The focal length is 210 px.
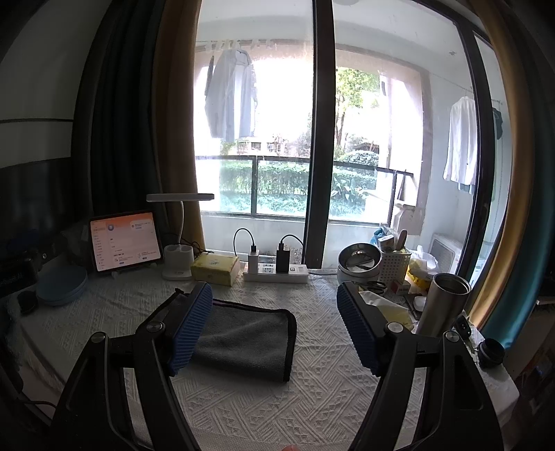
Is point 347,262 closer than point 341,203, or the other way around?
point 347,262

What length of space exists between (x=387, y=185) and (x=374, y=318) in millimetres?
2341

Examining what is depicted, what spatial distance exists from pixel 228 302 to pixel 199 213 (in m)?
0.322

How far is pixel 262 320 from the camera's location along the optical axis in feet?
1.399

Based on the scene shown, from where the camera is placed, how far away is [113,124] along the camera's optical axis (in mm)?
536

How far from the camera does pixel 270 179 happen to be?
0.774 metres

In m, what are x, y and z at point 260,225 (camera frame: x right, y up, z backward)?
(-0.057, 0.005, -0.838)

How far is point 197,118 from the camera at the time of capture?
684mm

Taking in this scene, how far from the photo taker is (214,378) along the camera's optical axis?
0.277 meters

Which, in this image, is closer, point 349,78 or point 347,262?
point 347,262

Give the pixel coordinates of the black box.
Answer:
[16,278]

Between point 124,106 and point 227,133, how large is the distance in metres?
0.408

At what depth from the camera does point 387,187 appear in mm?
2053

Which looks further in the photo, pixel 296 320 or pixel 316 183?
pixel 316 183

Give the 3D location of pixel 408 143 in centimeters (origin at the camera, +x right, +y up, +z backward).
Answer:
(130.4, 81.5, -167.1)

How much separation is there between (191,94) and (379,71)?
5.973ft

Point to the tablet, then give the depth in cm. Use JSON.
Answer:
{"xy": [125, 241], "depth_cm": 56.1}

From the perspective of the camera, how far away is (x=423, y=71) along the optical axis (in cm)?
134.2

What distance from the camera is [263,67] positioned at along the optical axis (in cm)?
63.3
